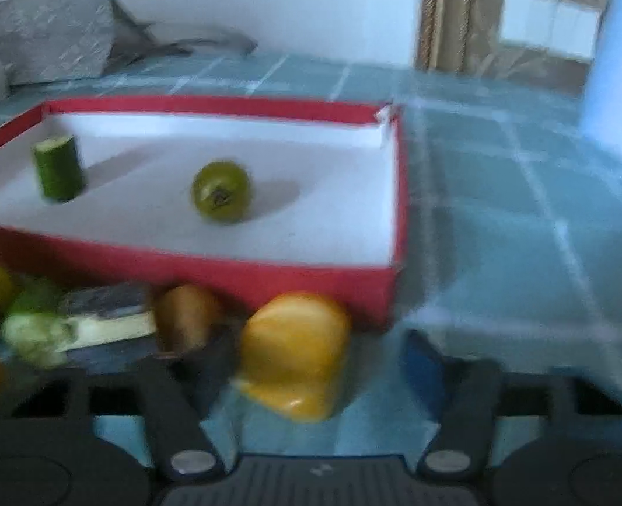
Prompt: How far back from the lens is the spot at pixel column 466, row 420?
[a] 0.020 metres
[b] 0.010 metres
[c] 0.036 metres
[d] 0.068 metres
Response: [d]

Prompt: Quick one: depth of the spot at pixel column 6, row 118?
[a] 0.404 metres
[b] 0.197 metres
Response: [a]

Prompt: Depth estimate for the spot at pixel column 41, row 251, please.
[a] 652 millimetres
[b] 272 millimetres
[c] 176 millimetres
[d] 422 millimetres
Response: [c]

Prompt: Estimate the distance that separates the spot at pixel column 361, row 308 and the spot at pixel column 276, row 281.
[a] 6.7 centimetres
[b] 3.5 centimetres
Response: [b]

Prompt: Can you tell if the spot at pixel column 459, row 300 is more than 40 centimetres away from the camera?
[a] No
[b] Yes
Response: [a]

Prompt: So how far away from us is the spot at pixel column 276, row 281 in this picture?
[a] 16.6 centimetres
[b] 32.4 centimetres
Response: [a]

